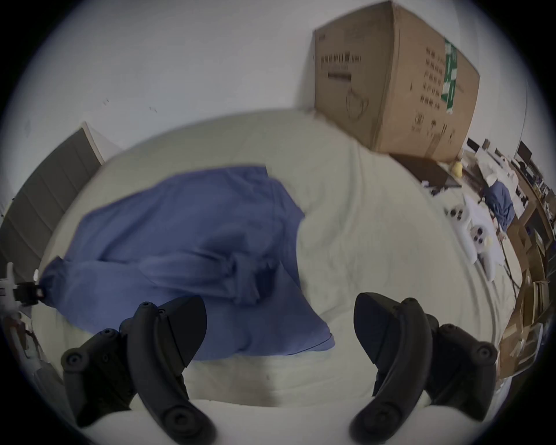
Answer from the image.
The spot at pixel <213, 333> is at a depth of 14.2 cm.
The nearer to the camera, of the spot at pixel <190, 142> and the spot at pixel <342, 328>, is the spot at pixel <342, 328>.
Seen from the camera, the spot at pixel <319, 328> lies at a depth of 14.1 cm.
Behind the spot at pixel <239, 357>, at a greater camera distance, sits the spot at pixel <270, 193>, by 14.9 cm.
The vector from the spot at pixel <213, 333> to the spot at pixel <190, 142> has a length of 60.2 cm.
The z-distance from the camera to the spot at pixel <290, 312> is 15.5 cm.
